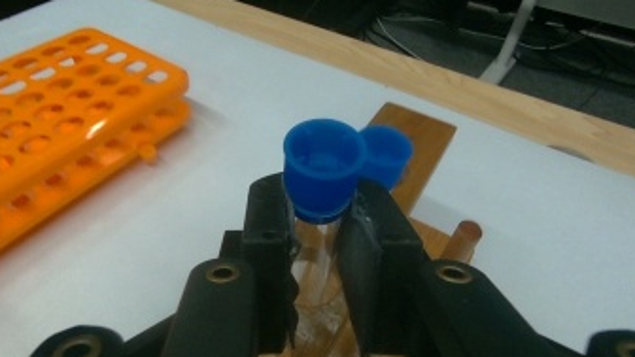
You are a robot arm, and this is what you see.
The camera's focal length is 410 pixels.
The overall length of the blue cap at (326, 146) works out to two centimetres.
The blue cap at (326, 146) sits seven centimetres from the camera.
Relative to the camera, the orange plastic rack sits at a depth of twenty-three centimetres.
